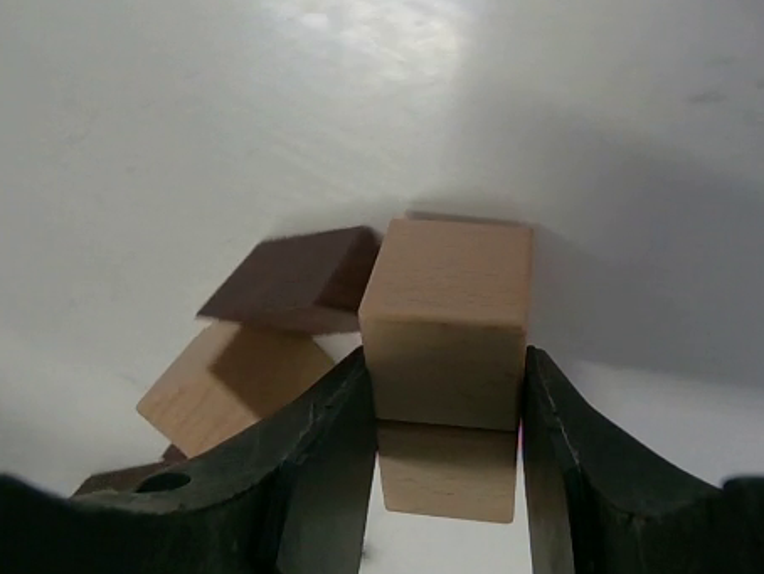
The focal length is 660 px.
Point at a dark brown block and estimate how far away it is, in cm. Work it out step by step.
Pixel: (293, 283)
Endpoints: (282, 328), (295, 236)
Apparent span = √((295 − 282)² + (328 − 236)²) = 93 px
Actual span ≈ 2.1 cm
Depth = focal length × actual span ÷ apparent span = 660 × 2.1 ÷ 93 = 14.9 cm
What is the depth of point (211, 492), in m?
0.07
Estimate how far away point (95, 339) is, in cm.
19.2
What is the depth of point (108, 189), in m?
0.16
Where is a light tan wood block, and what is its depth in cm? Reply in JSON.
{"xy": [446, 320], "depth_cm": 11.6}
